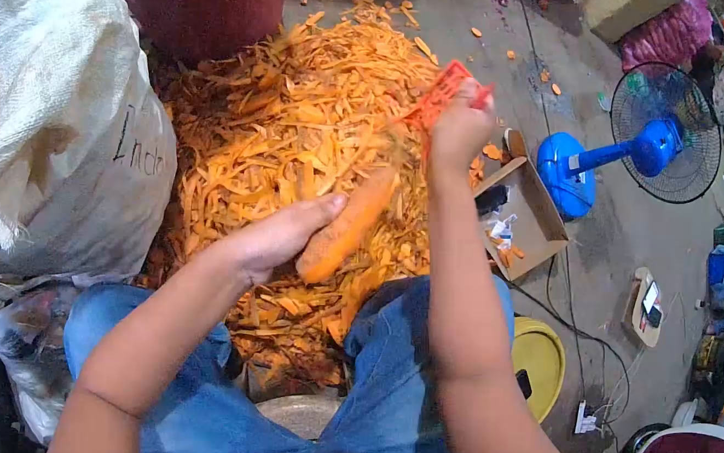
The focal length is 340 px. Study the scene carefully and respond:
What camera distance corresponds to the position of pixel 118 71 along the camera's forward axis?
0.852 feet

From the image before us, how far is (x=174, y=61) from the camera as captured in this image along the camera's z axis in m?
0.684

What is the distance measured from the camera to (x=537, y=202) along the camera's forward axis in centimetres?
82.4

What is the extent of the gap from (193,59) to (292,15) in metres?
0.330

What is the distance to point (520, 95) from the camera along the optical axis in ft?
3.348

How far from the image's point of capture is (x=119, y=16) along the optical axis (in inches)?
9.13

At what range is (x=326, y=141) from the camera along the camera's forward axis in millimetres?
579

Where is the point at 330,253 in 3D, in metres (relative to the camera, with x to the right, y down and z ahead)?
(-0.026, 0.022, 0.276)

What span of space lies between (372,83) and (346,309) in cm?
47.4

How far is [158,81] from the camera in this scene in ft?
2.318

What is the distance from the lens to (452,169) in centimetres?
31.5

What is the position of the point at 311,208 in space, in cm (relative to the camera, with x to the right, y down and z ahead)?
(-4.2, -1.5, 27.7)

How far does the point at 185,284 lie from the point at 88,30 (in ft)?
0.850

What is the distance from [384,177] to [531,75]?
3.608 ft

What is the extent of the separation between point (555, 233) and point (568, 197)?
0.729 feet

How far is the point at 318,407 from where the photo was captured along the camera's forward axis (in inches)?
19.53

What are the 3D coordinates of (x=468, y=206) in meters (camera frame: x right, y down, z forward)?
(0.105, -0.019, 0.320)
